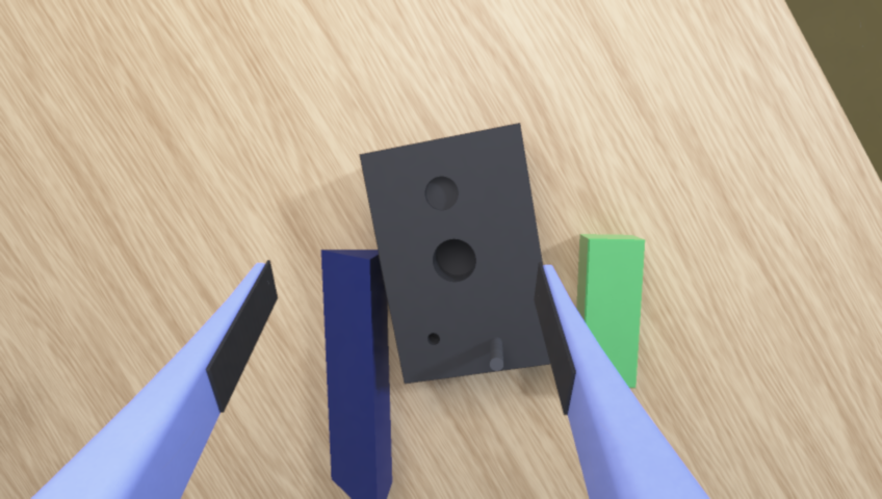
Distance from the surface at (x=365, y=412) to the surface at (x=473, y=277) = 0.10 m
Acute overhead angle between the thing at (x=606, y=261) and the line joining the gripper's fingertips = 90°
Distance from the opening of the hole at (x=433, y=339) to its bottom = 0.01 m
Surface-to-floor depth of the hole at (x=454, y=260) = 0.02 m
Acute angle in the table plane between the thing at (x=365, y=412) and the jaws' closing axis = 89°
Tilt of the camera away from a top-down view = 9°
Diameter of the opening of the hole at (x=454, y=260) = 0.02 m
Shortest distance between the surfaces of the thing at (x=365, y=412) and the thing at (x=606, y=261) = 0.11 m
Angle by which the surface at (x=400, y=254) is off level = 0°
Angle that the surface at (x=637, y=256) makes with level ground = 1°
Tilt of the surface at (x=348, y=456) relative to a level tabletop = 45°
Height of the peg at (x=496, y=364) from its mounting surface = 0.03 m
